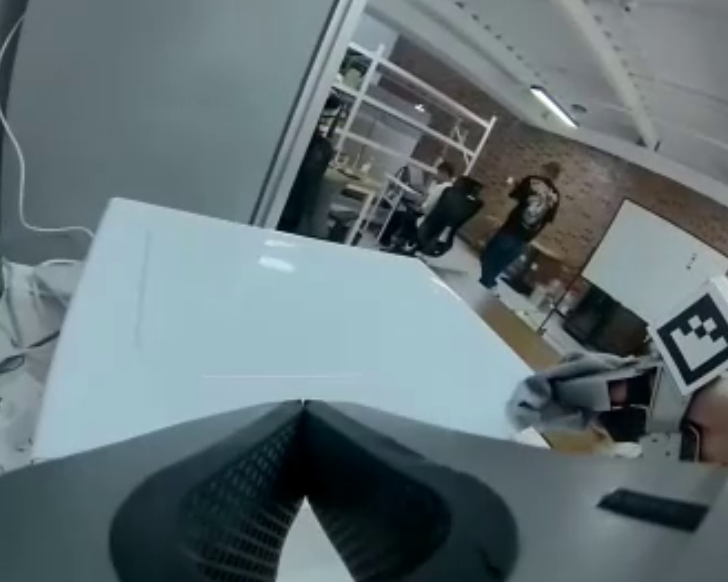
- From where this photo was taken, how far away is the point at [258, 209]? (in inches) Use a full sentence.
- Along the camera's viewing axis, the point at [258, 209] is 26.2 inches out.
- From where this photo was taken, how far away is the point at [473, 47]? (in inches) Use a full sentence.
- Along the camera's viewing axis, the point at [473, 47] is 131.8 inches out.
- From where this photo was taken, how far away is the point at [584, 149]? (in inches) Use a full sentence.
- Along the camera's viewing axis, the point at [584, 149] is 158.8 inches out.
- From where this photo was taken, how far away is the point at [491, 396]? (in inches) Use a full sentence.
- Along the camera's viewing axis, the point at [491, 396] is 11.6 inches out.
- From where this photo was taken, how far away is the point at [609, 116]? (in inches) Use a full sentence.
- Along the camera's viewing axis, the point at [609, 116] is 138.7 inches out.
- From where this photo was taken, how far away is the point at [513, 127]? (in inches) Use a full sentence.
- Along the camera's viewing axis, the point at [513, 127] is 180.8 inches out.
